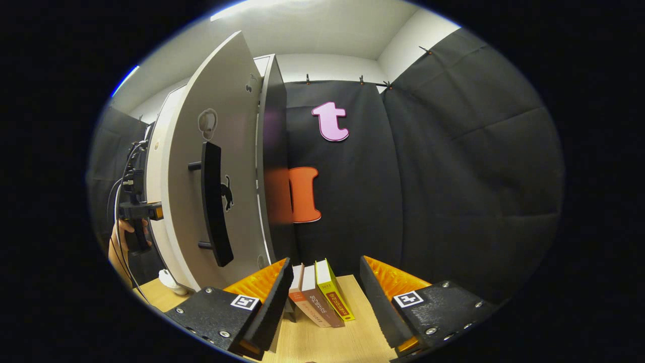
Depth-wise, how much farther is pixel [363, 68] than pixel [318, 288]? -> 1074 mm
Depth estimate for pixel [209, 121], please. -> 162 mm
Please identify which of pixel [389, 274] and pixel [389, 95] is nearest the camera. -> pixel [389, 274]
From where this photo was taken, how far away is pixel [413, 187]? -> 771 mm
camera to pixel [361, 70] distance pls -> 1400 mm
